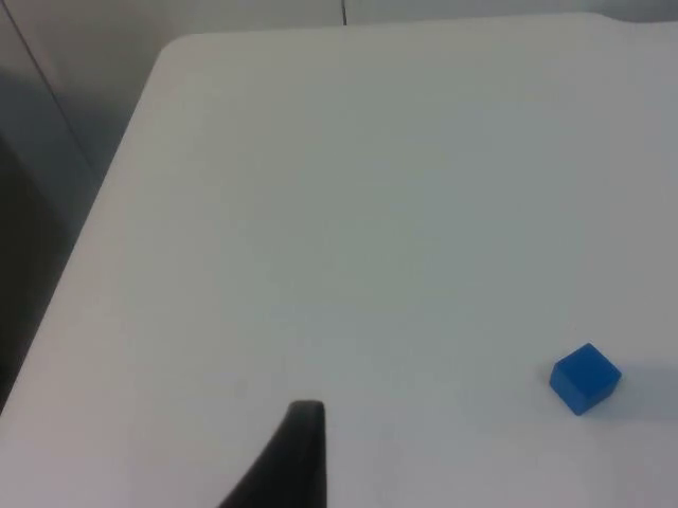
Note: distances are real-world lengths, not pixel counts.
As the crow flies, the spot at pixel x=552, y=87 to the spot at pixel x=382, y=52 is 184 mm.
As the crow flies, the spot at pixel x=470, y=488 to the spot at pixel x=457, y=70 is 437 mm.
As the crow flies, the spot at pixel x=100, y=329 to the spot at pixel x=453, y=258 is 280 mm.
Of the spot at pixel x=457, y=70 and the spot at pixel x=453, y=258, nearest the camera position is the spot at pixel x=453, y=258.
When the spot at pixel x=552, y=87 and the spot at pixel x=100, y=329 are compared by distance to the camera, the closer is the spot at pixel x=100, y=329.
